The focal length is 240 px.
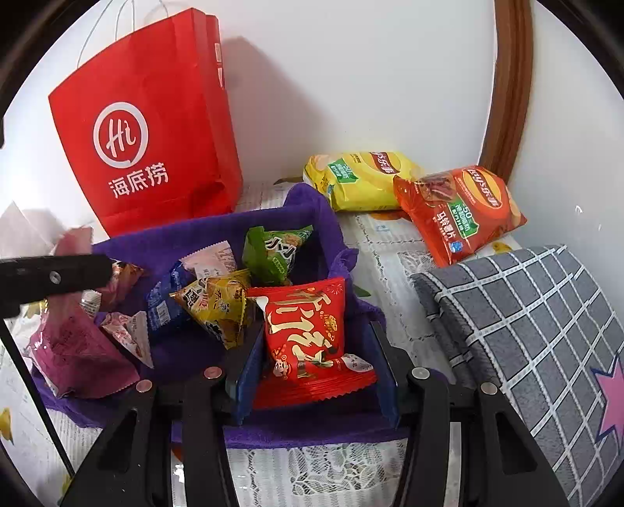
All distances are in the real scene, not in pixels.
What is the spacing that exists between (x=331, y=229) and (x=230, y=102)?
257mm

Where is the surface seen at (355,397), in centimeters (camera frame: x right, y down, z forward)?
(2.1, 7.3, 11.7)

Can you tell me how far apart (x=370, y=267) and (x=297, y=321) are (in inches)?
5.38

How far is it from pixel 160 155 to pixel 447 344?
33.4 cm

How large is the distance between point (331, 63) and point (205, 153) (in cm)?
22.2

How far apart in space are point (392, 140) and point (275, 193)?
21.7cm

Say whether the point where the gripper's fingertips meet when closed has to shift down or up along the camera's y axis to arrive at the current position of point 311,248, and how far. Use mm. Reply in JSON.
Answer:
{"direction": "up", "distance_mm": 52}

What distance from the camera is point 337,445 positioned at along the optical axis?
118mm

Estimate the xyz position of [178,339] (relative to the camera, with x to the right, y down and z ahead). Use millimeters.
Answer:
(-115, 61, 169)

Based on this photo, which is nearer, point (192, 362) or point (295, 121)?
point (192, 362)

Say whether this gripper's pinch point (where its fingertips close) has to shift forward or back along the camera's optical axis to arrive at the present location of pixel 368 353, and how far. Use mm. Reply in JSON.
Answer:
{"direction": "back", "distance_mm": 24}

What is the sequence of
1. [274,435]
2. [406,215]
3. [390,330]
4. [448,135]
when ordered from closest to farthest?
[274,435] < [390,330] < [406,215] < [448,135]

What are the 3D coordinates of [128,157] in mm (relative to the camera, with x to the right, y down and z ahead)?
(-219, -126, 195)

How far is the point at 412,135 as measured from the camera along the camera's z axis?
0.350 m

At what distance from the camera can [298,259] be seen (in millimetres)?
212

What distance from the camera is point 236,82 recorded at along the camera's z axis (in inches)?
10.07

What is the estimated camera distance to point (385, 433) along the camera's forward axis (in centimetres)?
11.0

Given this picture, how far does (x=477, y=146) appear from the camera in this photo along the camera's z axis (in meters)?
0.363

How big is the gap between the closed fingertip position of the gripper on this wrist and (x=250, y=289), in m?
0.045

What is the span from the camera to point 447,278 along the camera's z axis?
0.176m

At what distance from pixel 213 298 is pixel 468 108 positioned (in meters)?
0.493

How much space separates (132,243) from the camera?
0.227 m

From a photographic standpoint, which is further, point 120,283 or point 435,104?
point 435,104

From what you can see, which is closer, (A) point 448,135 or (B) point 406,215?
(B) point 406,215

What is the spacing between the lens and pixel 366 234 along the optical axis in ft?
0.875

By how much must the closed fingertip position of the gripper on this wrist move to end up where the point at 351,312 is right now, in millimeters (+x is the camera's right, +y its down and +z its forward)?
(21, -7, 16)

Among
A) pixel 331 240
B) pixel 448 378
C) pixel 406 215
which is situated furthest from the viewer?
pixel 406 215
